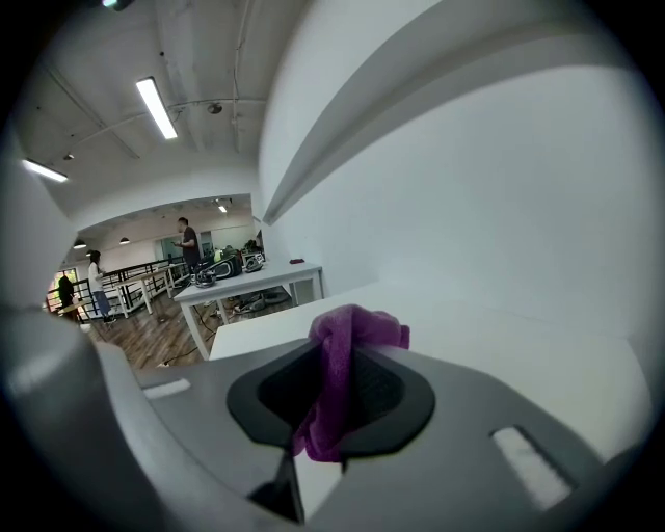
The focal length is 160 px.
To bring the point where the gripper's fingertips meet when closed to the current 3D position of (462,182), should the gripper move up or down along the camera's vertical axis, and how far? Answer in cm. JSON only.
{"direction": "up", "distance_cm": 24.2}

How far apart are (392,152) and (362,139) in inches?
7.38

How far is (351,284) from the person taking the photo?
797 mm

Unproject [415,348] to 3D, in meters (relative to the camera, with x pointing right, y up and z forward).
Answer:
(0.140, -0.153, 0.238)

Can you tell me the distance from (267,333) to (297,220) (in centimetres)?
121.7

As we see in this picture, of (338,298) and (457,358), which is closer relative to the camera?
(457,358)

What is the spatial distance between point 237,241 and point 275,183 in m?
3.895

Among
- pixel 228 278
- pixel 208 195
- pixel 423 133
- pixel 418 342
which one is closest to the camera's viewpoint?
pixel 418 342

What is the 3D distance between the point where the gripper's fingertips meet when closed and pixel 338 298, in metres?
0.401

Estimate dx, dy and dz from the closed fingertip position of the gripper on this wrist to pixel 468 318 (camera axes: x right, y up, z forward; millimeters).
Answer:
(301, -73, 169)

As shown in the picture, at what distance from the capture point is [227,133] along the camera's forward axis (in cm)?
206.3

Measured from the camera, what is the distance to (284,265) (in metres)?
1.359

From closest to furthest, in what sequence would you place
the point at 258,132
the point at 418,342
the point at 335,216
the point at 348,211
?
the point at 418,342, the point at 348,211, the point at 335,216, the point at 258,132

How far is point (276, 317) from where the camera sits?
0.406 meters

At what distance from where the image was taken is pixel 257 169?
2.821 m

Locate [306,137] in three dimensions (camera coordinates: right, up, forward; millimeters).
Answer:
(-144, 603, 637)

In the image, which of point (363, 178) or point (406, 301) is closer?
point (406, 301)

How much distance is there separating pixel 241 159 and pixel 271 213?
5.624 feet

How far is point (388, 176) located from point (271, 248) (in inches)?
112.22

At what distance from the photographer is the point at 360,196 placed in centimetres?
63.1

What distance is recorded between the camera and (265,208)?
2129 mm

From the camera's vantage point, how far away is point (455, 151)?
0.278 m

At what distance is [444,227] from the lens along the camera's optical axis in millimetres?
357

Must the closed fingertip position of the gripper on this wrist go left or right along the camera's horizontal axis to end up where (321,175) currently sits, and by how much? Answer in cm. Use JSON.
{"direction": "left", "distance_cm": 7.9}

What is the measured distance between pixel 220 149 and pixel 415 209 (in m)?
3.909

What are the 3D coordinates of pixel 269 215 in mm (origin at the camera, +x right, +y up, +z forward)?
(-1085, 761, 2408)

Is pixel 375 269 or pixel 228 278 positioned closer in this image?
pixel 375 269
